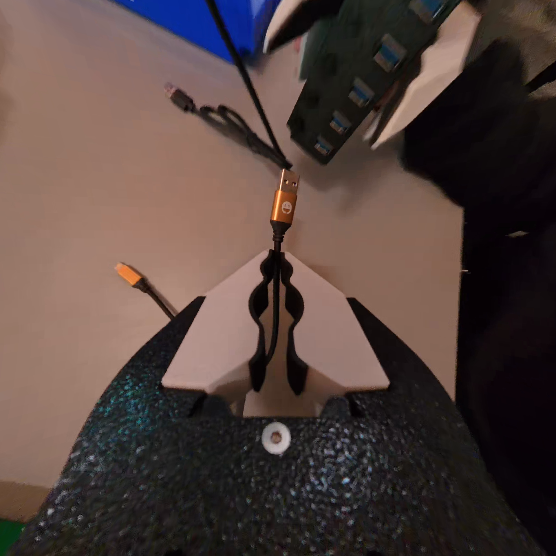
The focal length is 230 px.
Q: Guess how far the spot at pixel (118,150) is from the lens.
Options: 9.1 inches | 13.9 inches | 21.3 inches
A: 9.1 inches
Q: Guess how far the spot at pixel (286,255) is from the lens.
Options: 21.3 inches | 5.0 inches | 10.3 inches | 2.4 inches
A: 5.0 inches
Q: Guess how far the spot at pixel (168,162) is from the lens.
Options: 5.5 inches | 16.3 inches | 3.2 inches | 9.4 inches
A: 9.4 inches
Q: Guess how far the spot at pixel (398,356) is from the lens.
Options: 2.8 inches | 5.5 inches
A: 2.8 inches
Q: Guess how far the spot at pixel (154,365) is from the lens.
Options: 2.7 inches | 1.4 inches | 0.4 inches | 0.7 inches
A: 2.7 inches
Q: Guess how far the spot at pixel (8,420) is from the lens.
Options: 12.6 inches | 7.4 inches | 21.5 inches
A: 7.4 inches
